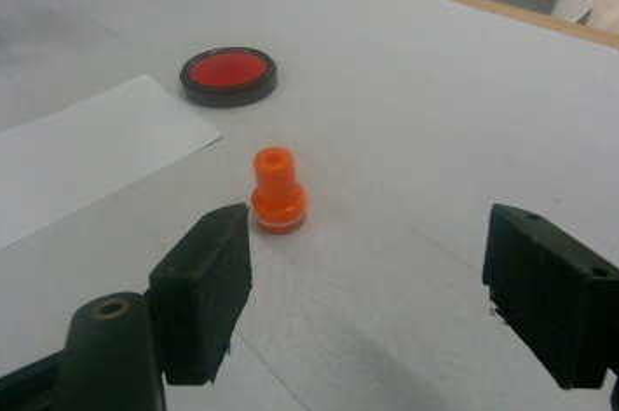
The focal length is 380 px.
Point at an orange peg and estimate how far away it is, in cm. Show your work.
Position in the image: (279, 195)
Edges: (278, 148), (278, 234)
Size in pixels = 234 - 148 = 86 px
True size ≈ 4.0 cm
Depth = focal length × true size / size in pixels = 380 × 4.0 / 86 = 17.7 cm
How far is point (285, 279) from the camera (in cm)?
16.8
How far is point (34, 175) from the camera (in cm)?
21.4
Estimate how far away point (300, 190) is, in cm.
17.9
